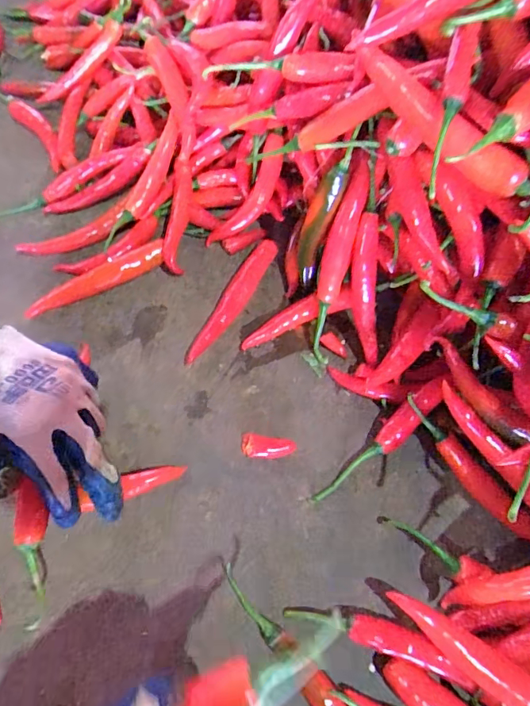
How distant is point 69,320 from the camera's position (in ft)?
1.378

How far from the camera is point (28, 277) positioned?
443 mm

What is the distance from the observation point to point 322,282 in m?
0.382

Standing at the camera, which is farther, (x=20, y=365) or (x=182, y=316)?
(x=182, y=316)

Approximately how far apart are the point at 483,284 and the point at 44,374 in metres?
0.307

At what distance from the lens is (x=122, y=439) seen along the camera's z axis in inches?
14.69

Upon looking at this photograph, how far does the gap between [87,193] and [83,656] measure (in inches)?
15.84

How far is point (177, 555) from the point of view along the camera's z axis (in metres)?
0.335

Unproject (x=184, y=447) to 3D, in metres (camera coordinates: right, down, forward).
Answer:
(-0.064, 0.075, 0.370)

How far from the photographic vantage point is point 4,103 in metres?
0.550

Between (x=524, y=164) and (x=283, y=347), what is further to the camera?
(x=283, y=347)

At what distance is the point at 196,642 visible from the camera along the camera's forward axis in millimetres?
306

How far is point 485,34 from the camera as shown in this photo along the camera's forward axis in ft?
0.899

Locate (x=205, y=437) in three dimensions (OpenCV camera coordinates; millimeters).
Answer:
(-48, 68, 375)

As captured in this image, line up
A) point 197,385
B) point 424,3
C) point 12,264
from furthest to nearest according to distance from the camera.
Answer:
1. point 12,264
2. point 197,385
3. point 424,3

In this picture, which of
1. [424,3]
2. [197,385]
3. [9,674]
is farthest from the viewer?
[197,385]

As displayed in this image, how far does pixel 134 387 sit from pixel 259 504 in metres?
0.142

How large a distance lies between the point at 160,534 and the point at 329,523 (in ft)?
0.410

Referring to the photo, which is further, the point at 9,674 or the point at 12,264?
the point at 12,264

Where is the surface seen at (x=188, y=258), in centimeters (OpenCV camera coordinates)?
(-7.6, -9.3, 46.1)

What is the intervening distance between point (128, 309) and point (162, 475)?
0.159 m

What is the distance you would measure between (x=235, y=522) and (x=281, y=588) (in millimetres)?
55

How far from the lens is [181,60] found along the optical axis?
1.468 feet
